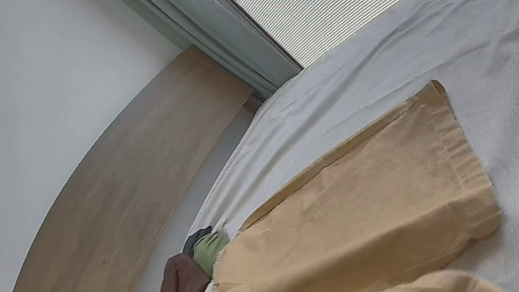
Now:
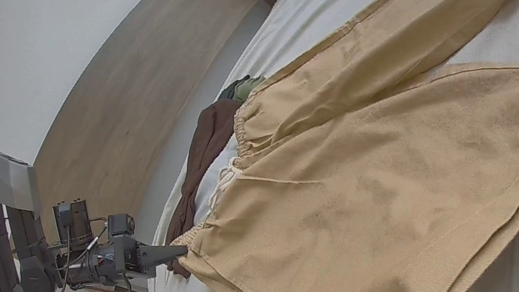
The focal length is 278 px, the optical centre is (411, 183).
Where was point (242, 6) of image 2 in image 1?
[221, 120]
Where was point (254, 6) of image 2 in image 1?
[234, 117]
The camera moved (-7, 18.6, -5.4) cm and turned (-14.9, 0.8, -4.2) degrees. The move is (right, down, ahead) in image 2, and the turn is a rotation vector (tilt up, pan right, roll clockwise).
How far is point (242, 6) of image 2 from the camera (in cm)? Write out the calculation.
Match in image 1: (221, 120)
Lens distortion: too large to triangulate
Estimated depth ~ 100.5 cm
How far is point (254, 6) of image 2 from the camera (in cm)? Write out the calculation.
Match in image 1: (234, 117)
Lens distortion: too large to triangulate
Estimated depth ~ 106.2 cm
